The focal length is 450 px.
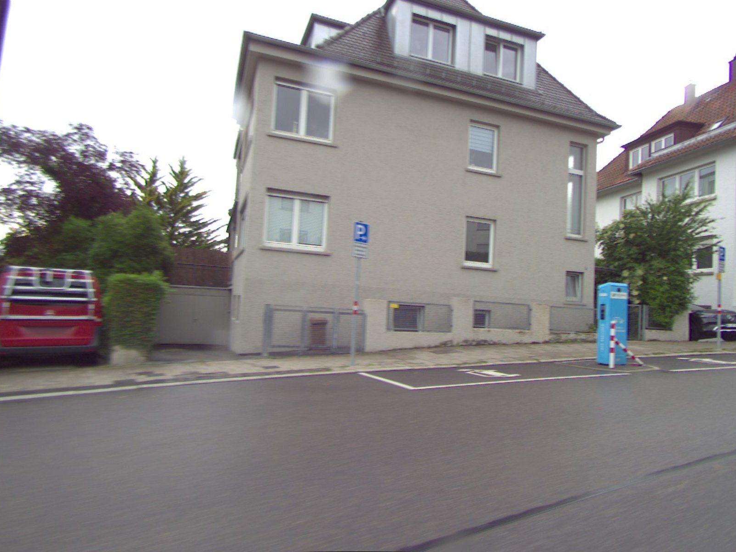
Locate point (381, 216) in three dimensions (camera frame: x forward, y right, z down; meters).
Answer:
(13.48, 0.39, -1.68)

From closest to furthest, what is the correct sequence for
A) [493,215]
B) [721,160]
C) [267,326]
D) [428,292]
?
[267,326]
[428,292]
[493,215]
[721,160]

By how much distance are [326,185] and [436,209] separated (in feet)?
11.7

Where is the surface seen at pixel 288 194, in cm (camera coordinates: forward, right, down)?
(1279, -225, -220)

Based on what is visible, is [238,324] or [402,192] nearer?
[238,324]

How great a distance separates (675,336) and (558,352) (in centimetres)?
699

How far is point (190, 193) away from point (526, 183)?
21.1 metres

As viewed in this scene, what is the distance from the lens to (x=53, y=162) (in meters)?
17.5

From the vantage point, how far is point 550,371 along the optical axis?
8.90 meters

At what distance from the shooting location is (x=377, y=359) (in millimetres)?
9847

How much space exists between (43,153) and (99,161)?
1.71 m

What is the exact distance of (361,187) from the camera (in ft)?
43.6

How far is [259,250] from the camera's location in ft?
40.0

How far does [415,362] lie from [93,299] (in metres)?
6.74

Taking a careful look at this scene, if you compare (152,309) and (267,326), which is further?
(267,326)

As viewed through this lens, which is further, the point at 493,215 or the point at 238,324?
the point at 493,215

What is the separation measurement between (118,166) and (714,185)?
935 inches

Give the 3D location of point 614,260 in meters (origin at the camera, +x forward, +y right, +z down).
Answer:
(17.46, 9.41, -0.57)

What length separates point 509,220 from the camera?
15.1m

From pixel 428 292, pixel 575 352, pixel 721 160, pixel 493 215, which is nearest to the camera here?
pixel 575 352

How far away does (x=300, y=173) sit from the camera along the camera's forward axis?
41.7ft

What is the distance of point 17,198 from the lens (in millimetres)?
16487

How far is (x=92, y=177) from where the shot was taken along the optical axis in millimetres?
17640
